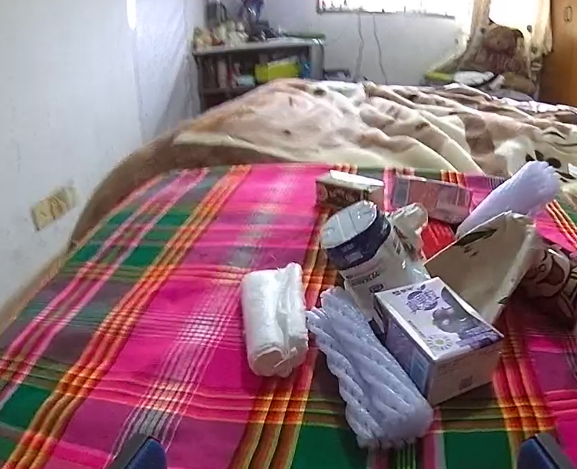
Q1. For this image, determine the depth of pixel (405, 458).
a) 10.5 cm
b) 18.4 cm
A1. b

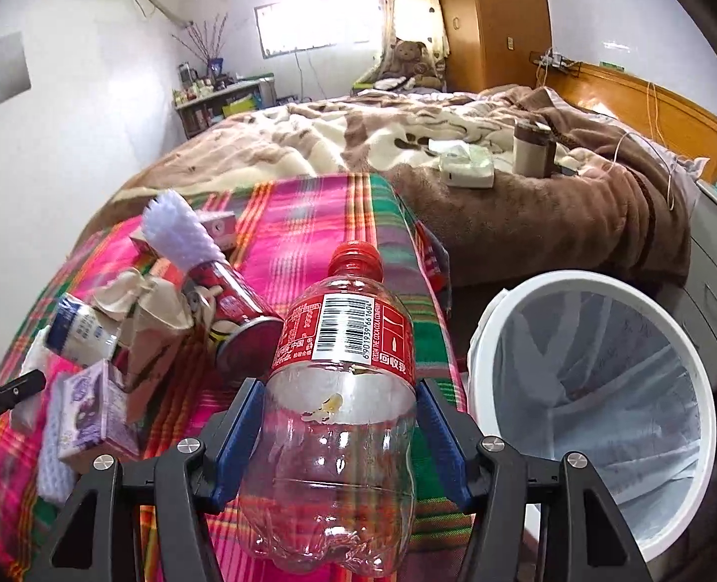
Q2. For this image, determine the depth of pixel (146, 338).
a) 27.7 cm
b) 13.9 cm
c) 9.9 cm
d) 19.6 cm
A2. b

